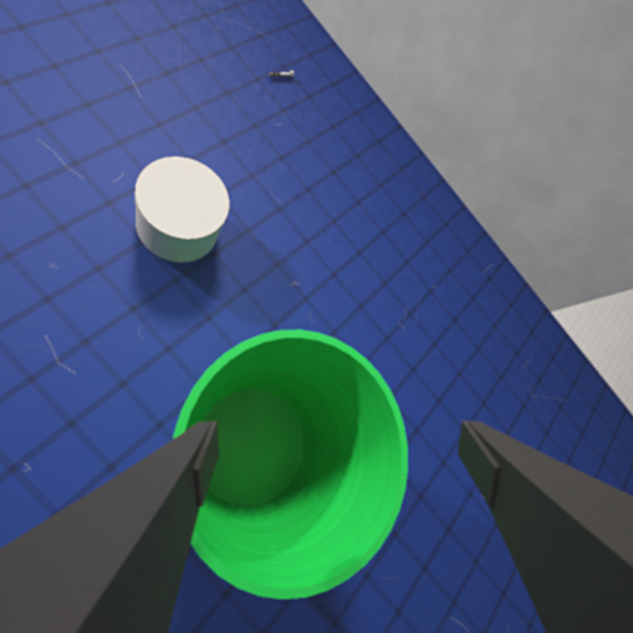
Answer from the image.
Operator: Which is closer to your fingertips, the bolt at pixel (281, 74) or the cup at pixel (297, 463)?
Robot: cup
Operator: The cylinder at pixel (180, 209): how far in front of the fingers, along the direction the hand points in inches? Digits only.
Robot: 4
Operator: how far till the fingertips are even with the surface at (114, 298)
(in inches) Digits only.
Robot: 4
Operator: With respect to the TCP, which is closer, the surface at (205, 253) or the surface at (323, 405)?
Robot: surface at (323, 405)
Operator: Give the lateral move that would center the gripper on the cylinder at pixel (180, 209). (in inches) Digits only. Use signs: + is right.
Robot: -3
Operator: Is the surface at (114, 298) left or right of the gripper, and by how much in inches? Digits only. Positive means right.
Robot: -4
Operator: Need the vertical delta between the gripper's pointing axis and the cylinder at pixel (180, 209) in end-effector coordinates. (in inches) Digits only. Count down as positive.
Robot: -2
